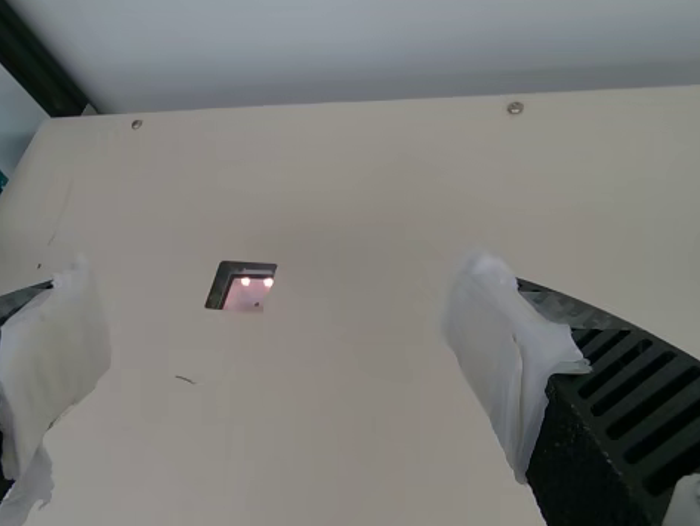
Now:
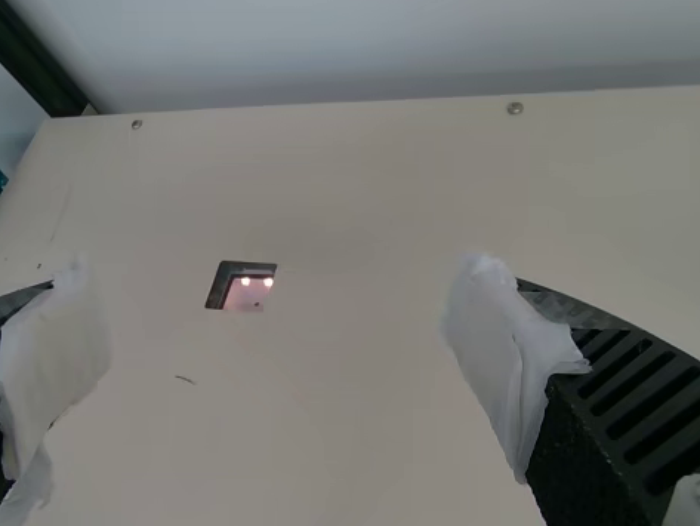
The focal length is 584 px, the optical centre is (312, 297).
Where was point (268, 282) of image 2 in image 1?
[268, 282]
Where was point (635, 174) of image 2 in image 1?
[635, 174]
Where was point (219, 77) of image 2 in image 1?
[219, 77]
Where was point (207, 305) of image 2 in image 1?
[207, 306]
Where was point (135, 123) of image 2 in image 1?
[135, 123]
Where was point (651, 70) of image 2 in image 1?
[652, 70]
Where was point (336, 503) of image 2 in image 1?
[336, 503]
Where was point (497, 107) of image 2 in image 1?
[498, 107]
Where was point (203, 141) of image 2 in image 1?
[203, 141]
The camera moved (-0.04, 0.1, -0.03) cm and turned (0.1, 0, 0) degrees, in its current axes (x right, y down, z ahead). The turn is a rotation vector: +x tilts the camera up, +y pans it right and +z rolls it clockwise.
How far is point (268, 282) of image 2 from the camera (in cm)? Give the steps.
Same point in image 1: (268, 282)
Lens distortion: small
Without the rotation = (268, 282) rotated by (-0.1, 0, 0) degrees = (268, 283)
Parallax in y = 283 - 282 = 1 px, too small to triangulate
Depth by eye ≈ 53.5 cm
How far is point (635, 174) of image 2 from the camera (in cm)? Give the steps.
Same point in image 1: (635, 174)
Lens distortion: small
Without the rotation = (635, 174) rotated by (-0.1, 0, 0) degrees = (635, 175)
Parallax in y = 175 - 174 = 1 px, too small to triangulate
Depth by eye ≈ 46.1 cm
